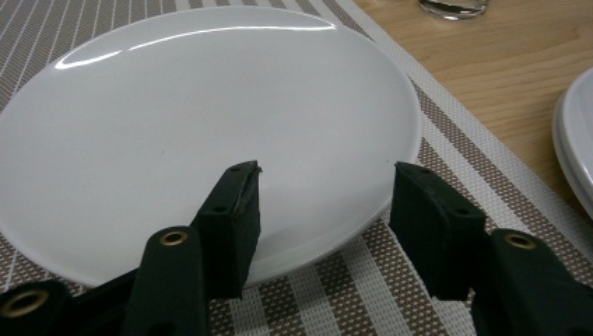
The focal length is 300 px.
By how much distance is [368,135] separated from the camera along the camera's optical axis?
0.196 meters

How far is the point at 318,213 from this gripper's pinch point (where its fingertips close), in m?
0.050

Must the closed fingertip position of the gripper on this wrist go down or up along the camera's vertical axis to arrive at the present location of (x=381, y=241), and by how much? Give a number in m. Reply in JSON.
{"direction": "down", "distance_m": 0.031}

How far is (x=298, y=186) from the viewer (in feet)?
0.590

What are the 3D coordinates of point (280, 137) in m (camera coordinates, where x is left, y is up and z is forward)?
(0.012, 0.021, 0.210)

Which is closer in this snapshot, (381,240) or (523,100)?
(381,240)

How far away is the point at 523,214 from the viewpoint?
0.176 metres

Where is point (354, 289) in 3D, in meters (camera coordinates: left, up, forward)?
(-0.026, -0.056, 0.139)

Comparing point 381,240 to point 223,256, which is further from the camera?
point 381,240

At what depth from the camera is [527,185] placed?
0.620 ft

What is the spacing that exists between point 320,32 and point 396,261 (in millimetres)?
194

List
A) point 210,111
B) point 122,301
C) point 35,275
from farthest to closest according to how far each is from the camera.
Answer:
point 210,111
point 35,275
point 122,301

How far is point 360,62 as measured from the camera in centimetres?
23.3

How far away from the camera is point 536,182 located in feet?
0.625

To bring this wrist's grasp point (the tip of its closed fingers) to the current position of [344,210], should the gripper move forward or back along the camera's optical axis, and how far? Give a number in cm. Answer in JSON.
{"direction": "forward", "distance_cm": 4.4}

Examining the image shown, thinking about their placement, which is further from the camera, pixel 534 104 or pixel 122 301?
pixel 534 104

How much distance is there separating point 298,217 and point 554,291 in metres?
0.115

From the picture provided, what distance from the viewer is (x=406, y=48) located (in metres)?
0.300

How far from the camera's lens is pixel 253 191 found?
3.58 inches

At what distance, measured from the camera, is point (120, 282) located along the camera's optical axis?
0.064 m

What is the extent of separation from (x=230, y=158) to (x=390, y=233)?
109 mm

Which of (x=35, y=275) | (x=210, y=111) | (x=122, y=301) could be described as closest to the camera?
(x=122, y=301)

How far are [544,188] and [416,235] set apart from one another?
0.519ft

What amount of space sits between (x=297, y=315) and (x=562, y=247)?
0.149 meters

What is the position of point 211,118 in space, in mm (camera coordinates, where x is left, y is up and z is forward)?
(62, 36, 220)

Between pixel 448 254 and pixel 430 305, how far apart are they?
0.084 meters

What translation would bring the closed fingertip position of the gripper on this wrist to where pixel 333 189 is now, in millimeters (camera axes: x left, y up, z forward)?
(-11, -5, 60)
